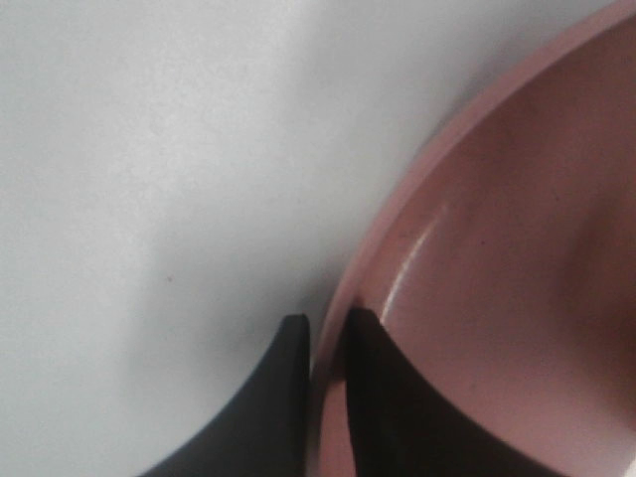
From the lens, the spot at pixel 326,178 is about 11.8 centimeters away.
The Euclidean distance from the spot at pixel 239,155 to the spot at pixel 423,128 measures 4.3 centimeters.
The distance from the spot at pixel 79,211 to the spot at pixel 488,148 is 9.6 centimeters.
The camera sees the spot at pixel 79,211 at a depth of 12.0 centimeters.
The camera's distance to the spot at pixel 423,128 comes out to 11.4 centimeters.
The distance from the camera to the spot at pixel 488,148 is 11.0 centimeters.
